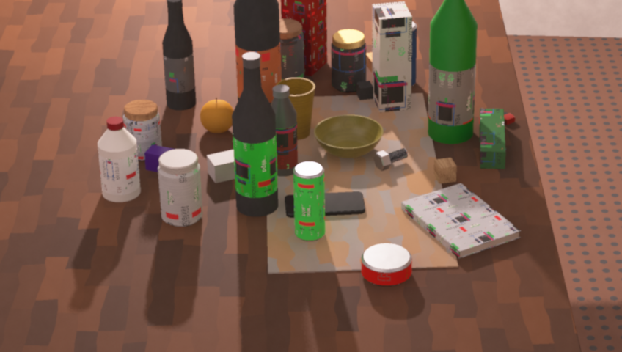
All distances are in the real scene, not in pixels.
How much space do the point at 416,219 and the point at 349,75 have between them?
506 millimetres

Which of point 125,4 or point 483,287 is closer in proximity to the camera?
point 483,287

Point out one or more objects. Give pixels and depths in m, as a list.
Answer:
- cube [444, 170]: 2.925 m
- jar [143, 125]: 2.987 m

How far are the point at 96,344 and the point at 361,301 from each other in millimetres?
438

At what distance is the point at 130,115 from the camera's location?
2.98 meters

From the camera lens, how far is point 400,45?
3107 mm

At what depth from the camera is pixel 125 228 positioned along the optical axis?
2830mm

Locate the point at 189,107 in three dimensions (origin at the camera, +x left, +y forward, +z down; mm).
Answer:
(244, 3208, -138)

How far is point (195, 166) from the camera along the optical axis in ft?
9.14

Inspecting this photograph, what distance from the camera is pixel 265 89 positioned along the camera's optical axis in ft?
10.23

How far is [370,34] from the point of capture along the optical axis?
3.49m

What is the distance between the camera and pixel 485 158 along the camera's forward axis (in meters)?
2.97

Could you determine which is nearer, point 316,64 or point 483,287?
point 483,287

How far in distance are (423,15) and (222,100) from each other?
2.175 feet

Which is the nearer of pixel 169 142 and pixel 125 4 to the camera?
pixel 169 142

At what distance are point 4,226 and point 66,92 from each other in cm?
51.6

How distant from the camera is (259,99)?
108.36 inches

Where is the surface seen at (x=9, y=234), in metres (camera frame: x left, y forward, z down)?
(0.532, 2.820, 0.103)
